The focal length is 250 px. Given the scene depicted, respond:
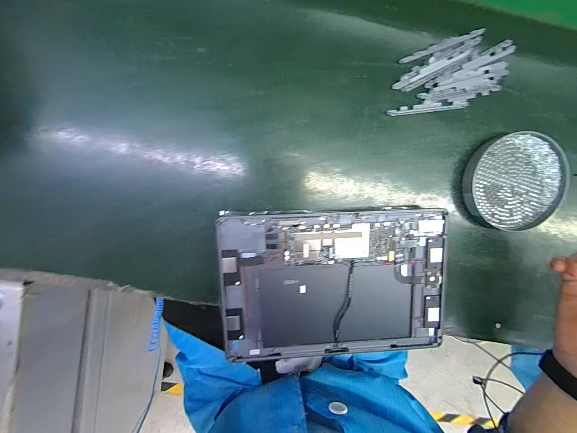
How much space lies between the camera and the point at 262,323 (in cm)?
28.8

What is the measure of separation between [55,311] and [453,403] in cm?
145.6

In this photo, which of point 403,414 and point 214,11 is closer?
point 214,11

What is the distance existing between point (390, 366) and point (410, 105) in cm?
43.0

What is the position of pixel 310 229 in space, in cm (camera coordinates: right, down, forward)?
(2.4, 1.4, 27.7)

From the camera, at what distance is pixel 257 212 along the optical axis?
0.913 feet

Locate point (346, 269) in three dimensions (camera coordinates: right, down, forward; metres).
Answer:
(0.066, 0.061, 0.286)

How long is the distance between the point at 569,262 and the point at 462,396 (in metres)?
1.211

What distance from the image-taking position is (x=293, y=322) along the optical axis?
291 mm

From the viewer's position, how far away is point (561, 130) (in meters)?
0.303

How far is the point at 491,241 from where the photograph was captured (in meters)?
0.318

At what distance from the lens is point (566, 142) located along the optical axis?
30.6 cm

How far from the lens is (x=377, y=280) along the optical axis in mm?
293

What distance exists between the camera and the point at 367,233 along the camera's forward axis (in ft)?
0.921

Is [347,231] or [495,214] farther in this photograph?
[495,214]

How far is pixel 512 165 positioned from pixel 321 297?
27.8cm

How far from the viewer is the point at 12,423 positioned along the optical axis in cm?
34.0

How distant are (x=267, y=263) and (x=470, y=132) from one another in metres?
0.288

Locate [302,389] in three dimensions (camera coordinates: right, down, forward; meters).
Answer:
(0.019, 0.228, 0.328)
